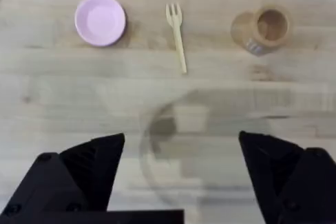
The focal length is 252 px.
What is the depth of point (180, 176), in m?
0.41
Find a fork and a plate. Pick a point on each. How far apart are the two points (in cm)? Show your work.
Fork: at (176, 36), depth ≈ 40.7 cm
Plate: at (100, 20), depth ≈ 40.2 cm
Gap across the image ≈ 12.4 cm
Depth gap = 40.7 − 40.2 = 0.5 cm
Total distance = √(gap across the image² + depth gap²) = √(12.4² + 0.5²) = 12.4 cm
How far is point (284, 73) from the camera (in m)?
0.41
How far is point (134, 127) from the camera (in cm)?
41.1
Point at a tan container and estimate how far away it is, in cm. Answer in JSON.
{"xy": [266, 29], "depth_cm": 39.3}
